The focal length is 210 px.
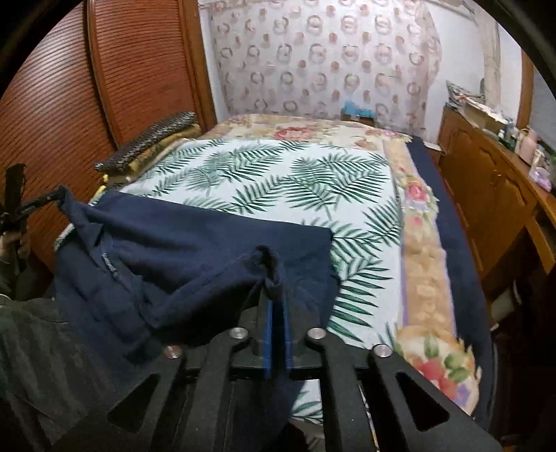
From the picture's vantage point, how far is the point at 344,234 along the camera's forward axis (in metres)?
0.24

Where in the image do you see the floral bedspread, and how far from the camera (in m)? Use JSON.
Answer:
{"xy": [417, 264], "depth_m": 0.467}

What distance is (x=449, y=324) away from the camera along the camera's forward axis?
1.144 feet

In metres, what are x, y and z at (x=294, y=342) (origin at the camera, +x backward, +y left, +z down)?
(-0.076, -0.007, 0.040)

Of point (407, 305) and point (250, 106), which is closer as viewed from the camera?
point (407, 305)

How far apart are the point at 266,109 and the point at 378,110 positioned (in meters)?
1.15

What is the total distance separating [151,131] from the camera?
0.42 m

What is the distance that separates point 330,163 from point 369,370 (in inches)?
13.48

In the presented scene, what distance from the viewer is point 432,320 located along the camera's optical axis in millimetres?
365

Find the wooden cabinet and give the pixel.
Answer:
(487,195)

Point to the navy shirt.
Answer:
[195,243]

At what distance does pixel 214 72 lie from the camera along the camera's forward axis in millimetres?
1783

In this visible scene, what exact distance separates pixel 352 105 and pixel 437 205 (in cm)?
154.8

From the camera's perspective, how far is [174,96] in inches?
39.03

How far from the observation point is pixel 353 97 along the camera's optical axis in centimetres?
163.1

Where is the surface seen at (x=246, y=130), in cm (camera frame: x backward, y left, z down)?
(-119.9, 18.6, -66.0)

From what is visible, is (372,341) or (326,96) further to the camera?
(326,96)

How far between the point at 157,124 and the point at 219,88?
2.05 m

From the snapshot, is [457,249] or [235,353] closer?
[235,353]

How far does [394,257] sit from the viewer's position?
0.715 ft
